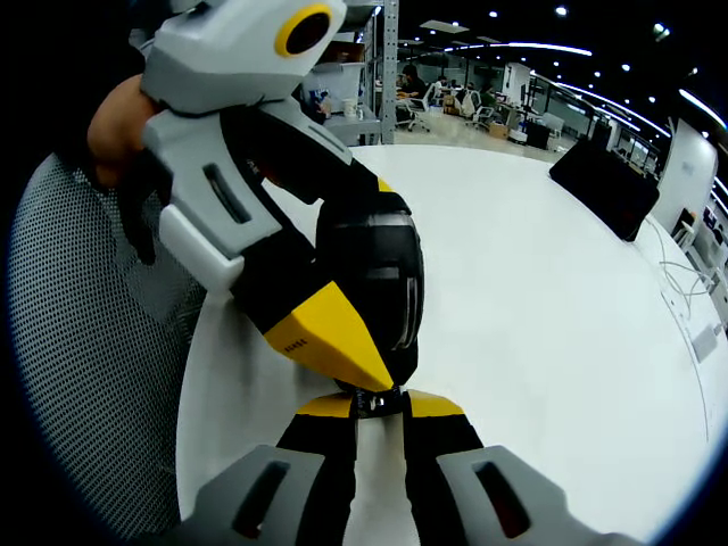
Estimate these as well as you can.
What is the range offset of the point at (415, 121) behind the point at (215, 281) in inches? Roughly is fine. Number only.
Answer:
123
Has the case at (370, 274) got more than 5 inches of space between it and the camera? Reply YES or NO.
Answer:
NO
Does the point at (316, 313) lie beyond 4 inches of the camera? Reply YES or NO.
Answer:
NO
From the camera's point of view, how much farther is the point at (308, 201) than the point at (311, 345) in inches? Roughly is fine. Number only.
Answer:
3
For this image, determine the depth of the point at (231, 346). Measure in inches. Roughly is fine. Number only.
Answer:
6
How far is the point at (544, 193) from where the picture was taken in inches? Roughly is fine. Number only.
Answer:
12
